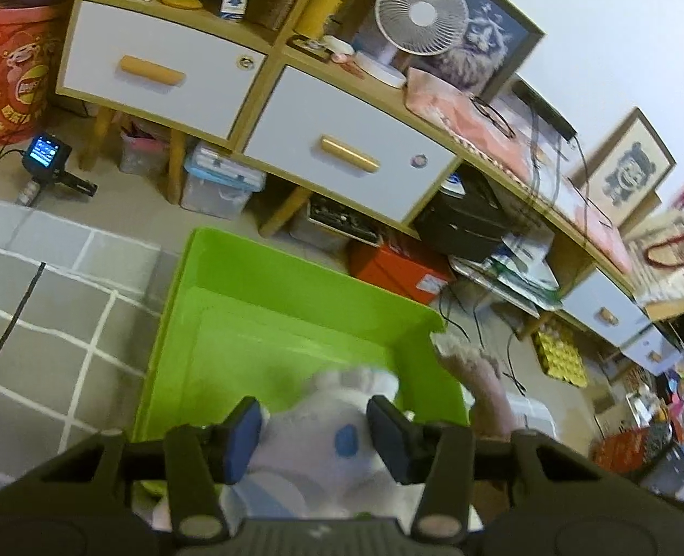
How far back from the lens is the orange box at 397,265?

963mm

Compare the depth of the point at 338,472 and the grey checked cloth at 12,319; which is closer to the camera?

the point at 338,472

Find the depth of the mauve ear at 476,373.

209mm

